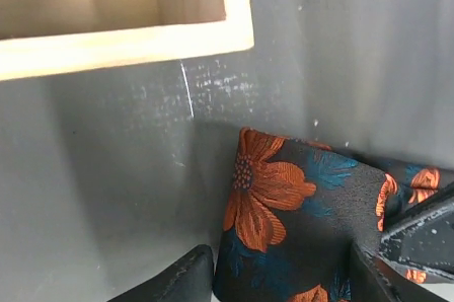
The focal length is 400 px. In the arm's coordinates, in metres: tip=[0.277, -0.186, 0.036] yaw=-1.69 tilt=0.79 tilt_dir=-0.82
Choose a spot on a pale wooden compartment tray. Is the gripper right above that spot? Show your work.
Pale wooden compartment tray: pixel (26, 17)
Going straight down, the gripper lands at: (279, 254)
Offset right in the picture ≈ -0.068 m
Offset up in the picture ≈ 0.080 m
Picture right, in the arm's axes = (cos(yaw), sin(yaw)) = (cos(-1.69), sin(-1.69)) = (-0.119, -0.993)
Picture up, in the arm's axes = (-sin(yaw), cos(yaw)) = (0.993, -0.119)
Move = offset right × picture right + offset up × picture up = -0.068 × (-0.119, -0.993) + 0.080 × (0.993, -0.119) = (0.088, 0.058) m
Target = tip + move = (0.277, -0.186) + (0.088, 0.058) = (0.365, -0.128) m
Distance to move = √(0.088² + 0.058²) = 0.105 m
Lined up (within 0.02 m)? 0.105 ≥ 0.02, so no
